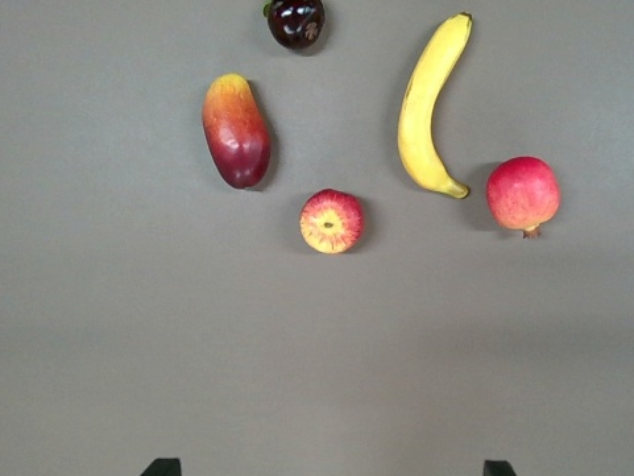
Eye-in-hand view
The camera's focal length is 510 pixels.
Question: Along the viewing direction, how far away is the red pomegranate (mm)? Number only.
Answer: 523

Question: Need the red-and-yellow mango's length. [mm] Number only.
Answer: 120

Question: To pick up the red-and-yellow mango, how wide is it across (mm)? Number only.
Answer: 68

Question: What's the depth of the dark round fruit in this frame (mm)? Number only.
Answer: 520

Question: Using depth, how far is the apple located at x=332, y=222 from the red pomegranate located at x=521, y=193 (mm)? Number only.
Answer: 198

